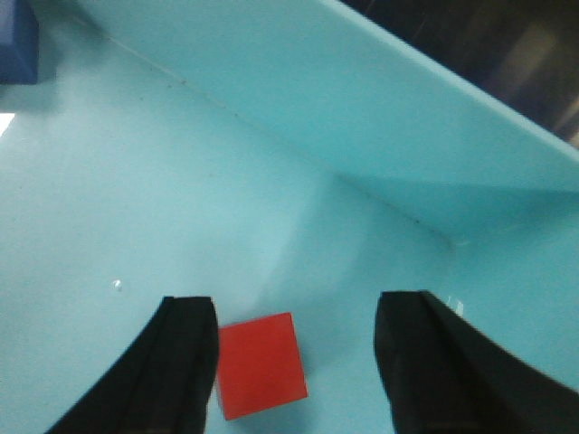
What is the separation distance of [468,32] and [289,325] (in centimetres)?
24.8

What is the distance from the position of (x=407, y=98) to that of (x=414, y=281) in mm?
115

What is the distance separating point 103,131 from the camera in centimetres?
23.5

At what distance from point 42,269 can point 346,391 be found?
161mm

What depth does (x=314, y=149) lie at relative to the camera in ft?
0.816

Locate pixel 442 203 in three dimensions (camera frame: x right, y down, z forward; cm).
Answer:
(8.2, 0.1, 23.8)

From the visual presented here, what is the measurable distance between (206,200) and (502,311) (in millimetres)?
153

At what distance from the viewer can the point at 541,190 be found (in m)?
0.195

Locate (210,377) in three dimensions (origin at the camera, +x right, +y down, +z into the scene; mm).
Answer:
(-18, 42, 106)

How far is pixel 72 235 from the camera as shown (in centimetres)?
22.0

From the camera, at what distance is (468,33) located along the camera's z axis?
0.320 meters

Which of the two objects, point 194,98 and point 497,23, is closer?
point 194,98

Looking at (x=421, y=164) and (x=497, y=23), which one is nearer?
(x=421, y=164)

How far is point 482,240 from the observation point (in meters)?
0.243

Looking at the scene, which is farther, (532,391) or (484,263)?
(484,263)

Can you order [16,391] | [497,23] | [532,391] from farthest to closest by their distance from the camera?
[497,23], [16,391], [532,391]

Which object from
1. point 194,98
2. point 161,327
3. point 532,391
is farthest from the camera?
point 194,98

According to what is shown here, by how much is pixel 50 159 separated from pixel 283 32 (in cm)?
13.4

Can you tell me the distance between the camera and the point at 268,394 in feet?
0.623

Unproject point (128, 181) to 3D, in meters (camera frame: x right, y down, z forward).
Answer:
(-0.083, -0.011, 0.232)

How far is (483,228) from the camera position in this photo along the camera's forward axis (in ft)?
0.788

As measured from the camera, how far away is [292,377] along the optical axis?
195 mm

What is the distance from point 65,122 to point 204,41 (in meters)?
0.087
